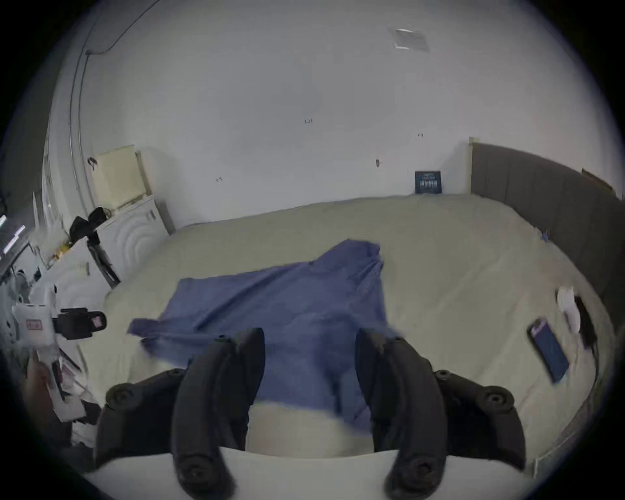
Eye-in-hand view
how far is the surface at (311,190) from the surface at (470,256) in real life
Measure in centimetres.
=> 86.9 centimetres.
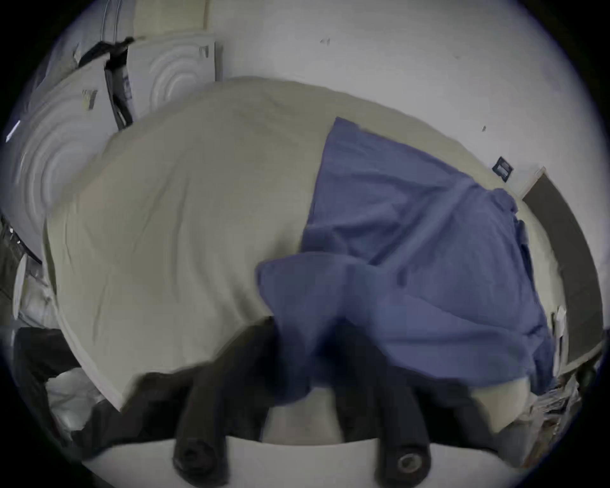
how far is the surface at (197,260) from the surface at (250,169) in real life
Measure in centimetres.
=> 12.4 centimetres.
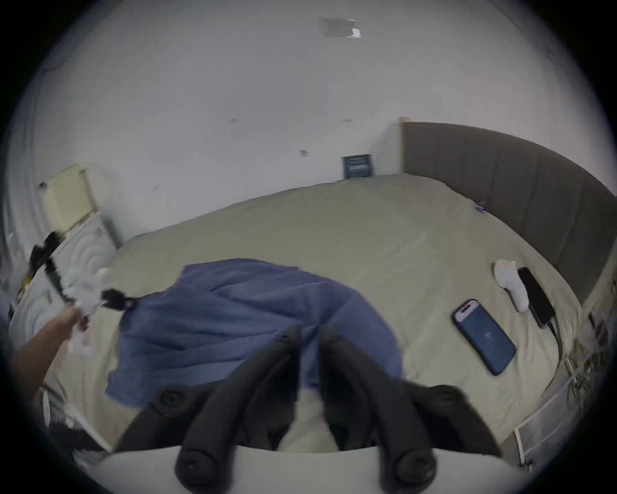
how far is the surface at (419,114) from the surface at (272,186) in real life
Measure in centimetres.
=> 107.2 centimetres.
